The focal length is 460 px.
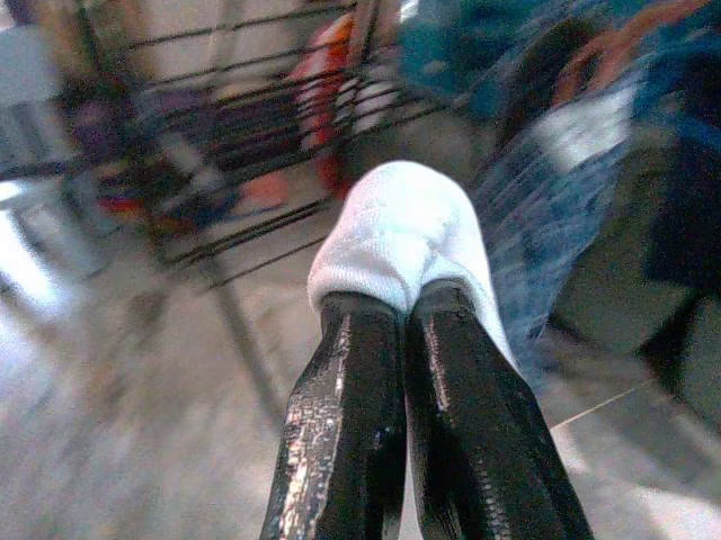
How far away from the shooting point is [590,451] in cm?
81.6

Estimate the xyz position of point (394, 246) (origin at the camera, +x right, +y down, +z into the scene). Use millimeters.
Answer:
(6, -5, 88)

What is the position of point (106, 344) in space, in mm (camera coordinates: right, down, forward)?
(-601, 172, 1054)

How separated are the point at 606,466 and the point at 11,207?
142.2 centimetres

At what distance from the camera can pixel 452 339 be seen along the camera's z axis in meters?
0.069

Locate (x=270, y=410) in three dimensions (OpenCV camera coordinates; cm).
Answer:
(-18.7, 27.5, 89.9)

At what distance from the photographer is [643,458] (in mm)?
804

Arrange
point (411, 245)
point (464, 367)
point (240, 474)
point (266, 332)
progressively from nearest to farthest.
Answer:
1. point (464, 367)
2. point (411, 245)
3. point (240, 474)
4. point (266, 332)

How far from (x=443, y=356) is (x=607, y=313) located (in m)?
0.972

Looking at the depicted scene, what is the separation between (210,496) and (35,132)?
1.087 m

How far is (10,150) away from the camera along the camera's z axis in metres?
1.242

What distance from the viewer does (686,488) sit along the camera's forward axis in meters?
0.765

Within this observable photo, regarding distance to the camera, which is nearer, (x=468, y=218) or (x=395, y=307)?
(x=395, y=307)

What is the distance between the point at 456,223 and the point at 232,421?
2.898ft

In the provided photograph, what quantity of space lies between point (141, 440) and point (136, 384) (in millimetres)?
138

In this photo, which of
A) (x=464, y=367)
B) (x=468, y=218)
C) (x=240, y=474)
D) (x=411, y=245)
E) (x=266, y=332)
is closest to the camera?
(x=464, y=367)

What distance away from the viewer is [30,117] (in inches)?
47.74

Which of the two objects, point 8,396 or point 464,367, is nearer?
point 464,367

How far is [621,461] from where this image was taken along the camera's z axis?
2.630 feet

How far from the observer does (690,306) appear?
0.802m

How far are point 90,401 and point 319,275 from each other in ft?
3.460

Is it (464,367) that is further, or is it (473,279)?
(473,279)

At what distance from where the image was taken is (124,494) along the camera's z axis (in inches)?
31.75
